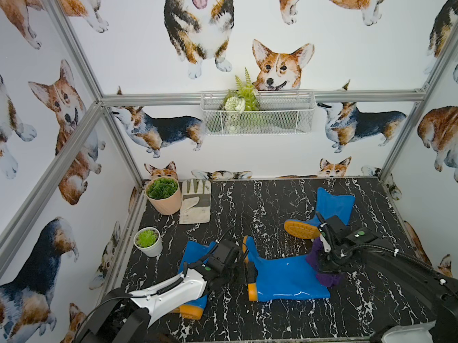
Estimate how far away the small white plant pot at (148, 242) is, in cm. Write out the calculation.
Opposite edges: (133, 242), (162, 242)
Real span: about 9.9 cm
Span in pixels = 162 - 133 = 29 px
Focal length: about 260 px
Depth = focal length * real span / span in pixels = 260 * 9.9 / 29 = 88.8 cm
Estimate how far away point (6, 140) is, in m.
0.580
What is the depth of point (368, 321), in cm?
83.1
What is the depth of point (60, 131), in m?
0.753
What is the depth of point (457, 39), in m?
0.797
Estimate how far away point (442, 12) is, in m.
0.775
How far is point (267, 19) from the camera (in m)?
0.785
